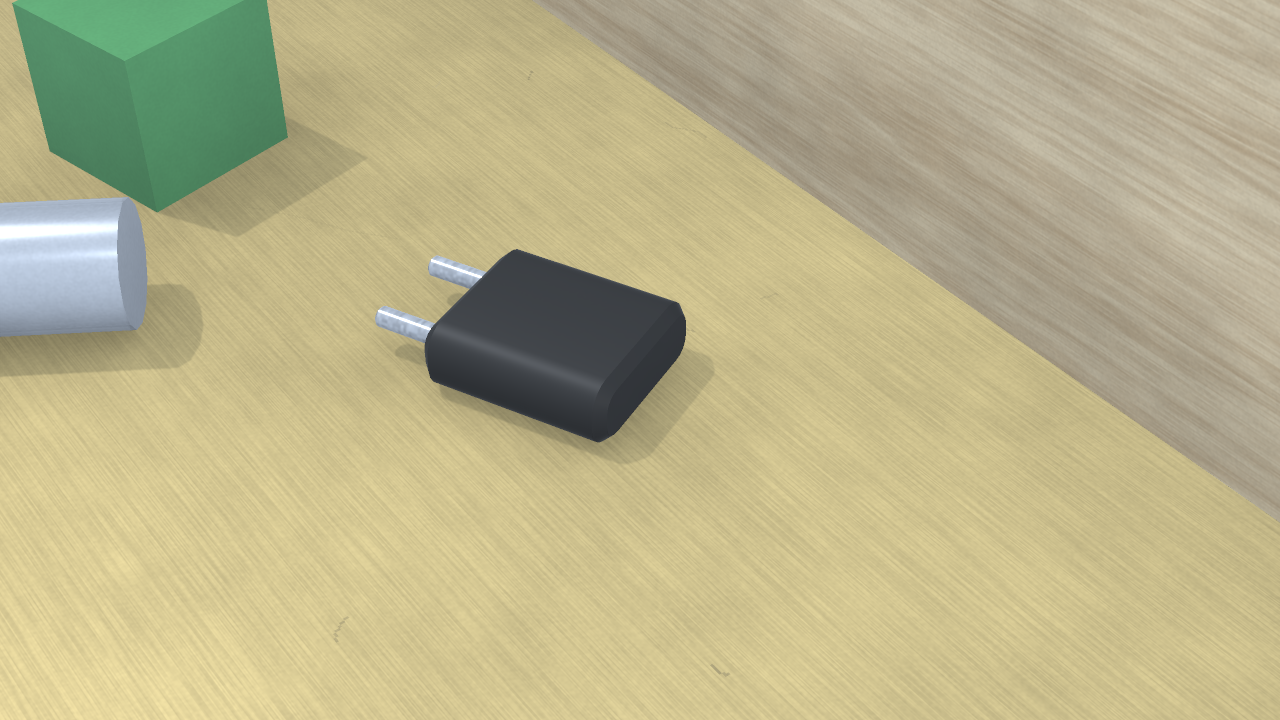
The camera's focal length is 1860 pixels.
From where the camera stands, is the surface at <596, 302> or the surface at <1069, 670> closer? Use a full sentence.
The nearer to the camera, of the surface at <596, 302> and the surface at <1069, 670>, is the surface at <1069, 670>.

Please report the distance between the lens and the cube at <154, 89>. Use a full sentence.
The cube at <154, 89> is at a depth of 39.9 centimetres.

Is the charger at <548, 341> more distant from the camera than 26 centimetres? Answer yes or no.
Yes.

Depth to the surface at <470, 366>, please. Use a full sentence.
The depth at the surface at <470, 366> is 35.7 centimetres.

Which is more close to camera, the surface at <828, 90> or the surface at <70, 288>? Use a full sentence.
Of the surface at <828, 90> and the surface at <70, 288>, nearest the camera position is the surface at <70, 288>.

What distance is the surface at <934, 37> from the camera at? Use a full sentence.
From the lens, the surface at <934, 37> is about 40.3 centimetres away.

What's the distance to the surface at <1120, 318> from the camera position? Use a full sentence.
The estimated depth of the surface at <1120, 318> from the camera is 39.1 centimetres.

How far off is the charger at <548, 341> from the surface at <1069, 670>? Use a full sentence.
The Euclidean distance from the surface at <1069, 670> to the charger at <548, 341> measures 11.4 centimetres.

